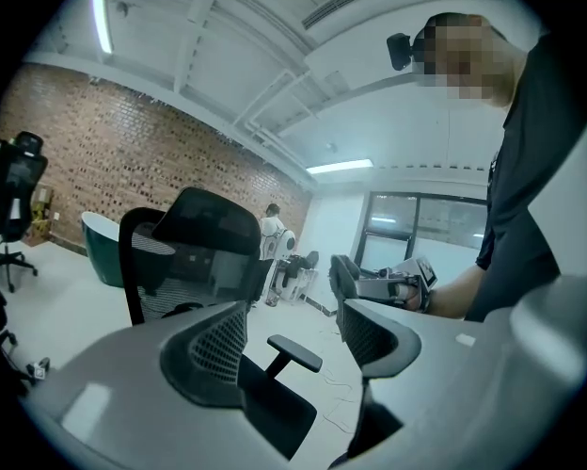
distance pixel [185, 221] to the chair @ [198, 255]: 13 centimeters
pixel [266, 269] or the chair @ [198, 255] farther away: pixel [266, 269]
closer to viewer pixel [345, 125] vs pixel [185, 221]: pixel [185, 221]
